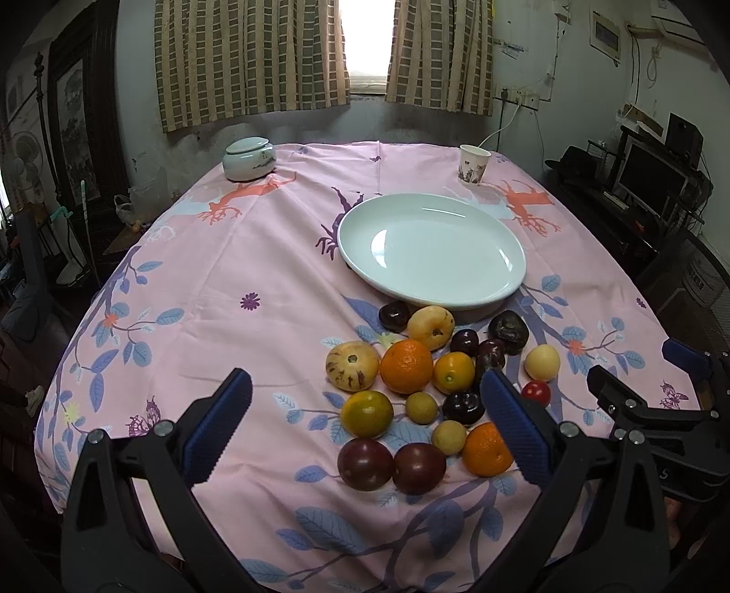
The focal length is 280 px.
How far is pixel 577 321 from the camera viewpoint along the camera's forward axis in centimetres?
28.7

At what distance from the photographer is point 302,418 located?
8.39 inches

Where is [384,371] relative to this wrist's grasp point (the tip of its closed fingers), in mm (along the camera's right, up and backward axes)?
(16, -32, -93)

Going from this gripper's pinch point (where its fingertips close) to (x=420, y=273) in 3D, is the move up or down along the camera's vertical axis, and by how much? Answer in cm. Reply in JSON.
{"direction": "up", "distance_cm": 5.4}

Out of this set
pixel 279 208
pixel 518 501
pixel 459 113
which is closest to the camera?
pixel 518 501

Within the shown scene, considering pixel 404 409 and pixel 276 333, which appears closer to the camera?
pixel 404 409

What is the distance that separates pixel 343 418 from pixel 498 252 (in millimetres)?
312

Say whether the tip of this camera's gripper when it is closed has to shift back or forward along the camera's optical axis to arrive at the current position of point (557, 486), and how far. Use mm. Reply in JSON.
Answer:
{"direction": "back", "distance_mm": 89}

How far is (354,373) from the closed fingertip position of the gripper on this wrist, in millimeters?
95

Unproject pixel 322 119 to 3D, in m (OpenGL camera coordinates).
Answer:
(-0.189, 0.767, -1.090)

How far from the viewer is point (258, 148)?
56.2 centimetres

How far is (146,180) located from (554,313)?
50.88 inches

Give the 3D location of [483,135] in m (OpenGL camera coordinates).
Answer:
(0.570, 0.739, -1.110)

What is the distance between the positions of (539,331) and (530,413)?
25.9cm

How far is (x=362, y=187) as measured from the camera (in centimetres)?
54.2

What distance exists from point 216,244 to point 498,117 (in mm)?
1315

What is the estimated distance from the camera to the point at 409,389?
217 millimetres

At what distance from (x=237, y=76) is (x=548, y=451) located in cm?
142.8

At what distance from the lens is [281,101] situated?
0.896m

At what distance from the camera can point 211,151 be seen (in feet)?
3.686

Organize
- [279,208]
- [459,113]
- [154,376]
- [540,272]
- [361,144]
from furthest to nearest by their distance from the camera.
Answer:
[459,113] → [361,144] → [279,208] → [540,272] → [154,376]

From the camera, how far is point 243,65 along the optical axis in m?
0.827

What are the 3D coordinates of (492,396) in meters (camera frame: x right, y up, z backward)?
(0.050, -0.042, -0.096)

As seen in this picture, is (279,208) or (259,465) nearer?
(259,465)

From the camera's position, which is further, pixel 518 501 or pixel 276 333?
pixel 276 333

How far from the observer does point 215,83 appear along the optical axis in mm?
872

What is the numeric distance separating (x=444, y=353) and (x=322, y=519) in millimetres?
188
